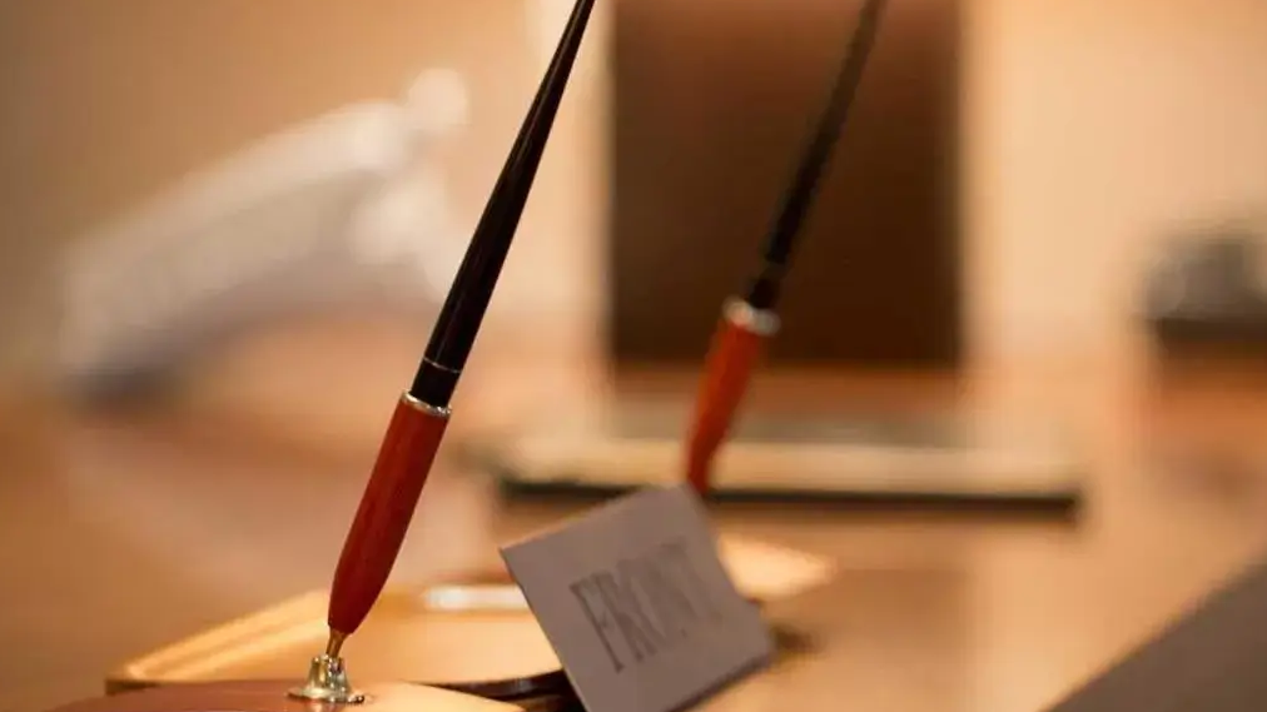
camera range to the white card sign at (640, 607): 73.6 centimetres
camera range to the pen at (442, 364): 67.7 centimetres
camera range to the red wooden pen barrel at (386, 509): 67.4 centimetres
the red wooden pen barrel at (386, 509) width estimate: 1.0 centimetres
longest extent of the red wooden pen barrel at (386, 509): 5.0 centimetres
